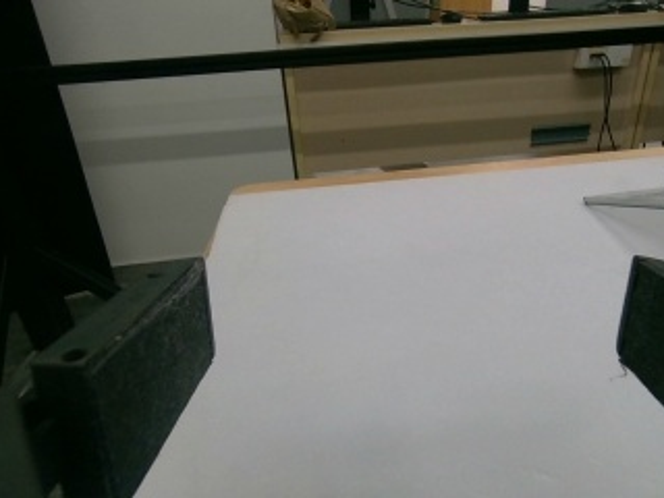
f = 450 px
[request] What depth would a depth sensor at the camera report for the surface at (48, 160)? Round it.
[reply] ~1.1m
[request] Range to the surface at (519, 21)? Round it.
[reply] ~1.3m
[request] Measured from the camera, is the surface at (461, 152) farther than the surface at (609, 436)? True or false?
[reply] true
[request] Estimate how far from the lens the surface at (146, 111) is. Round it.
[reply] ~1.3m
